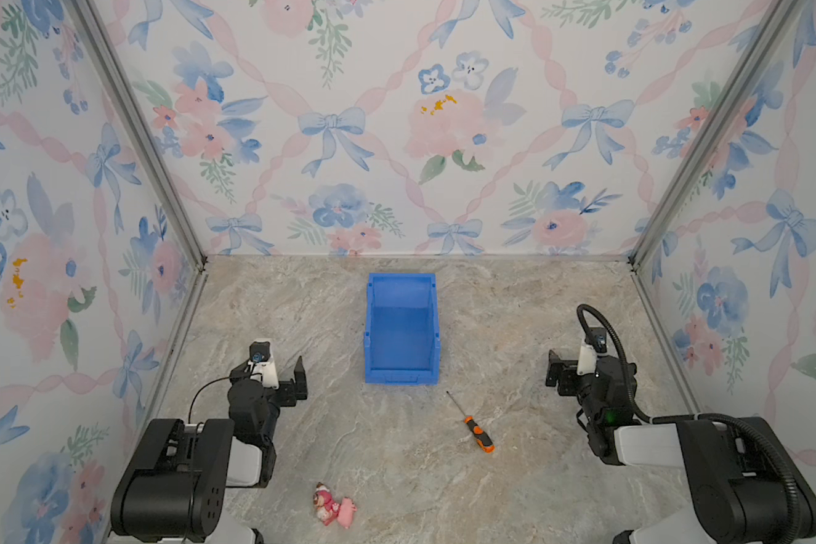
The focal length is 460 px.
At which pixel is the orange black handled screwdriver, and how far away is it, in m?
(475, 429), 0.916 m
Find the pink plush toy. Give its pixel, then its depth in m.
(330, 511), 0.799 m
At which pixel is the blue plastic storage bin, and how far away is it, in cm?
(401, 342), 108.6 cm
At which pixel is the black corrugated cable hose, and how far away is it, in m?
(769, 443), 0.494 m
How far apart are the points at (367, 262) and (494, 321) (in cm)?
36.6
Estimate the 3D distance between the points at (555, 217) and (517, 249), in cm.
13.0
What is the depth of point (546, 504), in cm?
84.0
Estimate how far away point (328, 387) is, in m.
0.99
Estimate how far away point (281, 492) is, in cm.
84.9
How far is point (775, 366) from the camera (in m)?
0.82
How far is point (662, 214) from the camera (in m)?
1.12
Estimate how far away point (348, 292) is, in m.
1.15
